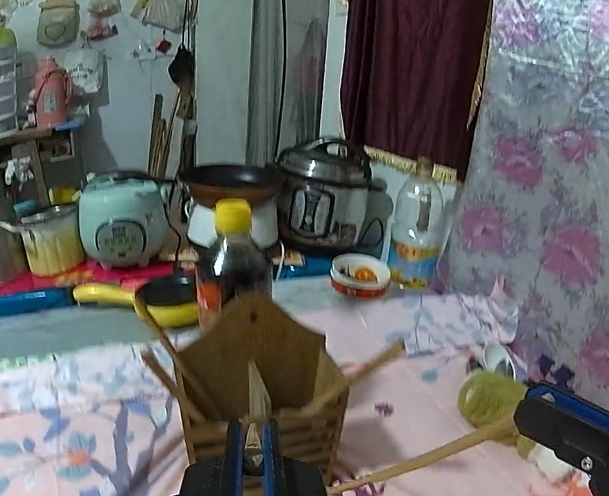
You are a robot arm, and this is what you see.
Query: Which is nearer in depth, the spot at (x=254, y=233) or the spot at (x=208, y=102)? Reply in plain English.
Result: The spot at (x=254, y=233) is nearer.
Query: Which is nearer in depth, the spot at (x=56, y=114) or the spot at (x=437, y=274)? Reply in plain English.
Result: The spot at (x=437, y=274) is nearer.
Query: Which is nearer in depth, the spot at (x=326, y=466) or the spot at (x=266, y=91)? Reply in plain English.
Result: The spot at (x=326, y=466) is nearer.
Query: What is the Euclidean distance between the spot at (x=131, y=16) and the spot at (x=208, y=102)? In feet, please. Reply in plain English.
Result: My estimate is 2.4 feet.
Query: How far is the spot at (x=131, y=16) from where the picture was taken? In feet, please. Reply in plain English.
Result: It's roughly 6.0 feet from the lens.
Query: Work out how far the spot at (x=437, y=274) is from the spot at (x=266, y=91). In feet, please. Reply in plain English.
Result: It comes to 5.6 feet.
